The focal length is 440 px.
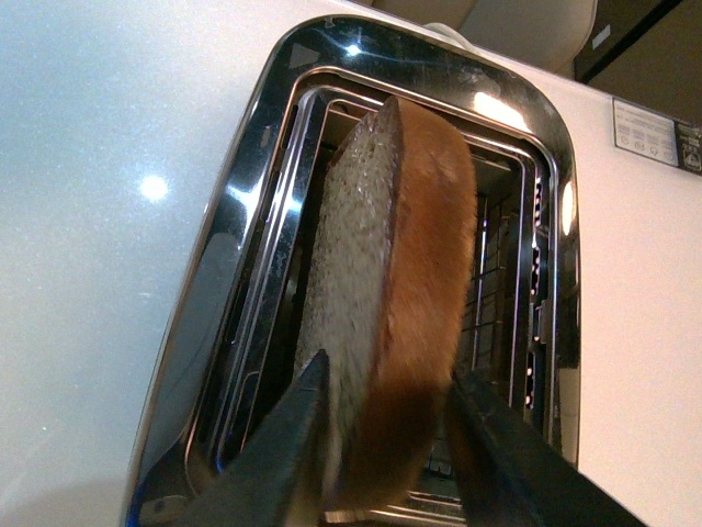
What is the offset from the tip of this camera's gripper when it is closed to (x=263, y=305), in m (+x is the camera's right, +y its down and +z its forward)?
(-0.037, -0.010, 0.048)

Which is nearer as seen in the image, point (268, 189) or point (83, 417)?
point (268, 189)

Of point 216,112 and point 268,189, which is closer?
point 268,189

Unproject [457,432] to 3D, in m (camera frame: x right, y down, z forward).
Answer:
(0.021, 0.032, 0.085)

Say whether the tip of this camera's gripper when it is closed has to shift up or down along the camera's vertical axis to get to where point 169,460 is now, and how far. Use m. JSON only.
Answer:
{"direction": "down", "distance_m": 0.034}

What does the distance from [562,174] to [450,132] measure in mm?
117

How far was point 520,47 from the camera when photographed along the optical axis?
0.562 metres

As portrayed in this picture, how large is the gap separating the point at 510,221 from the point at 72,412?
11.68 inches

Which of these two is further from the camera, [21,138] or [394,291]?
[21,138]

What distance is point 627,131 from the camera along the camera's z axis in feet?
1.645

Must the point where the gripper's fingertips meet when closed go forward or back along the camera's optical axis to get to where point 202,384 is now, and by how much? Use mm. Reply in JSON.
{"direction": "forward", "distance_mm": 36}

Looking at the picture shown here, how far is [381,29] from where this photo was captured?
19.7 cm

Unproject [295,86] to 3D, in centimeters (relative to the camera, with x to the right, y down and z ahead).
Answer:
(-2.3, -7.4, 17.7)

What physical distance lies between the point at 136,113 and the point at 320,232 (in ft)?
0.924

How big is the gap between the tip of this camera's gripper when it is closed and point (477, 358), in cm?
10.2

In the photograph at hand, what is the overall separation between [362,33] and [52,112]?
0.938 ft

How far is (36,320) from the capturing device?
0.979ft

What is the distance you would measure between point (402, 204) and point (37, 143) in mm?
359

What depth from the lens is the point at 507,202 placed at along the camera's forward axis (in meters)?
0.201

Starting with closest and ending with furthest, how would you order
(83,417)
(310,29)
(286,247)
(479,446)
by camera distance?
1. (479,446)
2. (286,247)
3. (310,29)
4. (83,417)

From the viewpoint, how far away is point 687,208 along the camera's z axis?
0.495 meters

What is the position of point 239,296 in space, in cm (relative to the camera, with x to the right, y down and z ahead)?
(-3.7, 1.0, 14.7)

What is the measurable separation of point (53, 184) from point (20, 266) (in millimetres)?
66

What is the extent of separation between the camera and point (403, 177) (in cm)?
9.4

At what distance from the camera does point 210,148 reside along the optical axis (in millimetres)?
369

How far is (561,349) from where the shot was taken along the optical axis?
0.172m

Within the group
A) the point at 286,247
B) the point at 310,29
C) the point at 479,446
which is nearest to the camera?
the point at 479,446
